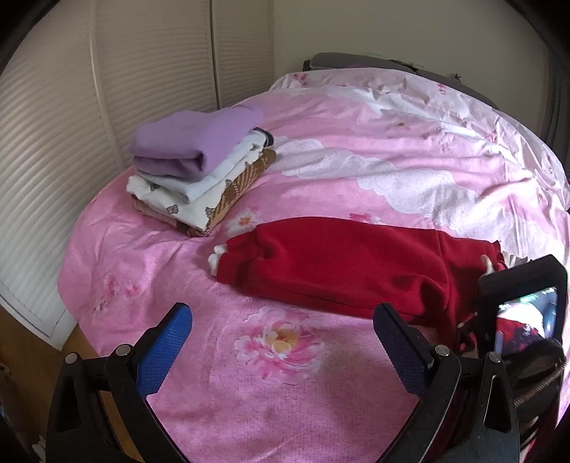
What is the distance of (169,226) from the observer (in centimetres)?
34.7

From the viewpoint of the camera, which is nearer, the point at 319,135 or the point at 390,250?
the point at 390,250

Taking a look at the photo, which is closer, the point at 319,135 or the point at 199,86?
the point at 319,135

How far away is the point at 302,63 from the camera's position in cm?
163.8

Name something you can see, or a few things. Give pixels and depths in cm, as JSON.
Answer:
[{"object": "pink bedspread", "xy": [249, 392], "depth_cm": 16.3}]

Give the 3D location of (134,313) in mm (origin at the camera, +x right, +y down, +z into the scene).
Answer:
(-221, 110, 261)

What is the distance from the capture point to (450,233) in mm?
291

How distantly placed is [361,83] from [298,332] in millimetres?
843

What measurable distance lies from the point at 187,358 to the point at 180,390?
0.043 m

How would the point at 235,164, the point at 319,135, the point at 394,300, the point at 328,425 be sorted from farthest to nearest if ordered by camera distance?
the point at 319,135, the point at 235,164, the point at 394,300, the point at 328,425

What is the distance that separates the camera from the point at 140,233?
1.092ft

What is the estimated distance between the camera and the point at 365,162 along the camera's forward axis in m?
0.401

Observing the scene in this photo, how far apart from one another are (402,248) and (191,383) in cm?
29.0

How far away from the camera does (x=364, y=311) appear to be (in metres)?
0.203

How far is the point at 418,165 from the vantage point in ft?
1.213

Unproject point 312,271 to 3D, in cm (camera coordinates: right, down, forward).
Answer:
(3.2, 3.3, 22.5)

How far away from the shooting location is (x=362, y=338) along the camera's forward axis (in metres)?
0.186

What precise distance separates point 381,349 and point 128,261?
364 mm
